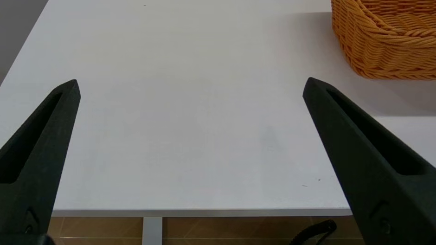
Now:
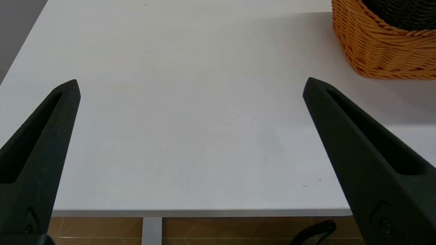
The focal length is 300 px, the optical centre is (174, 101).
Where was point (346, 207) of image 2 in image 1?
[346, 207]
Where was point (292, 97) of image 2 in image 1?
[292, 96]
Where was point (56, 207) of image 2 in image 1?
[56, 207]
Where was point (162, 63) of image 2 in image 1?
[162, 63]
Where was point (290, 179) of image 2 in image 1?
[289, 179]
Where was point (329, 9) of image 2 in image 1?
[329, 10]
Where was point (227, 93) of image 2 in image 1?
[227, 94]
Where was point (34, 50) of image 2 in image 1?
[34, 50]
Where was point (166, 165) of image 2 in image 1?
[165, 165]
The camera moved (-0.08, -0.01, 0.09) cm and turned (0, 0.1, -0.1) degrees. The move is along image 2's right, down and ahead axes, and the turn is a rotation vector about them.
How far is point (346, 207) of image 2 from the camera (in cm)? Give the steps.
Match in image 1: (346, 207)
Lens distortion: small
Corrected for the turn = (346, 207) rotated by (0, -0.1, 0.1) degrees = (345, 207)
Shift in x = 345 - 346 = -1 px, too small to triangulate
Depth by eye ≈ 27.2 cm
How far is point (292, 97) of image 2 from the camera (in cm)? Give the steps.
Match in image 1: (292, 96)
Lens distortion: small
Corrected for the turn = (292, 96) rotated by (0, -0.1, 0.1) degrees = (291, 96)
Shift in x = 291 - 292 = -1 px, too small to triangulate
Depth by eye ≈ 36.2 cm
